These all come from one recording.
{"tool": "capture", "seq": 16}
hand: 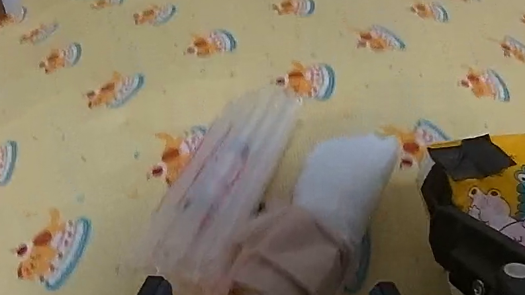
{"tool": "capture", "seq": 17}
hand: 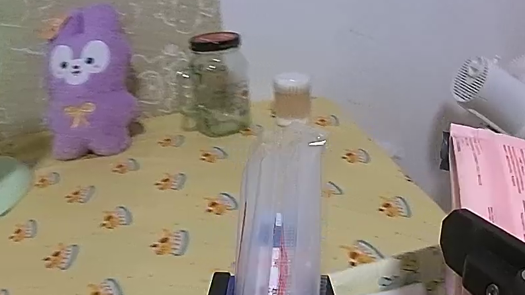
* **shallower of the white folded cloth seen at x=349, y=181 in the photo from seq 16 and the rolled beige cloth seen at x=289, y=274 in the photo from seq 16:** rolled beige cloth
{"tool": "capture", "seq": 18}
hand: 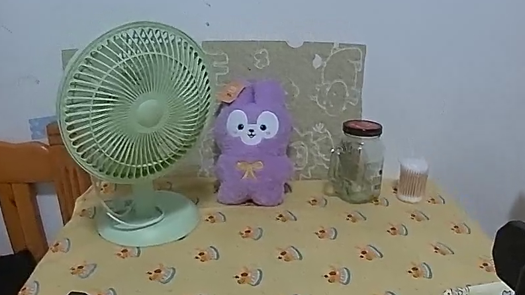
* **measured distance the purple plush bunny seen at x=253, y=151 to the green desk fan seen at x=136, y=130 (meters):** 0.252
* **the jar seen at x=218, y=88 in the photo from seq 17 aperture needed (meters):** 0.087
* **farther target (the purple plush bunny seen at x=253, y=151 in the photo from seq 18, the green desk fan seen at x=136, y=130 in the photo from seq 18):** purple plush bunny
